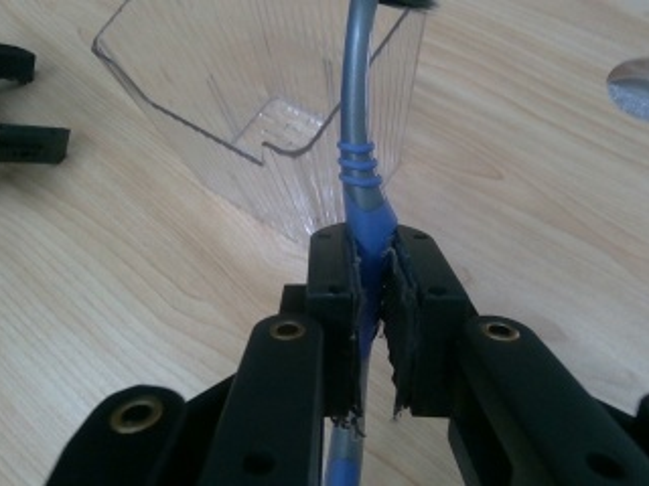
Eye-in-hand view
Input: Looking at this photo, would you say the point at <3, 276> is nearer to the camera than the grey shaft at pixel <355, 92>?
Options: No | Yes
Output: No
Input: Distance of the box at pixel <199, 69> from the lens?
Options: 0.227 m | 0.466 m | 0.955 m | 0.111 m
Output: 0.227 m
Input: How much further away from here is the point at <142, 130> than the point at <475, 158>?
Options: 0.019 m | 0.041 m | 0.090 m
Output: 0.041 m
Input: Find the depth of the point at <82, 272>.
Options: 0.255 m | 0.478 m | 0.136 m | 0.073 m
Output: 0.255 m
Input: Is the point at <274, 175> nearer the camera than the point at <583, 254>, or is it the reverse?
Options: the point at <583, 254> | the point at <274, 175>
Output: the point at <274, 175>
Input: What's the camera's distance to the point at <623, 39>?
Options: 0.185 m | 0.277 m
Output: 0.277 m
